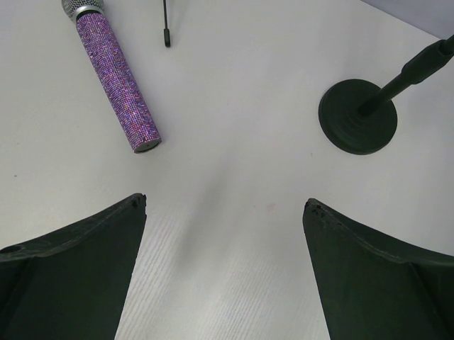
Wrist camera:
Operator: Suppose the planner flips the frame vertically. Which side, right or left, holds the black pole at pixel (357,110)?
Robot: Right.
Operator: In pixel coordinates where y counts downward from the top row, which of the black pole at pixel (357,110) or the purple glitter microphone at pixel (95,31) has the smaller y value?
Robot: The purple glitter microphone.
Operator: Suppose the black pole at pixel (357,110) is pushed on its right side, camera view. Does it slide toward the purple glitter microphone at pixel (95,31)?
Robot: Yes.
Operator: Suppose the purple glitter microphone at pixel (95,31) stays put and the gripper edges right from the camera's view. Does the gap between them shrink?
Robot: No.
